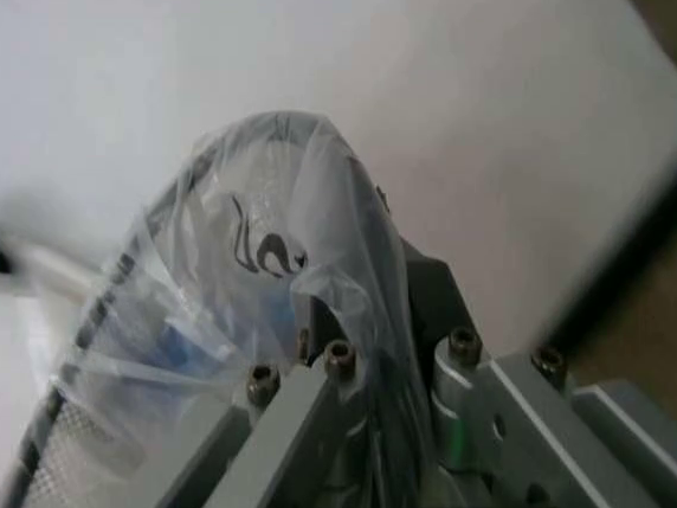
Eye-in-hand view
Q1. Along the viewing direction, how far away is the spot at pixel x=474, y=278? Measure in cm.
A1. 43.6 cm.

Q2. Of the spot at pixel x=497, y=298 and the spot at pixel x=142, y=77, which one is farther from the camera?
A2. The spot at pixel x=497, y=298.

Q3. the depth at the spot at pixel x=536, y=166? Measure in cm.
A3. 40.1 cm.

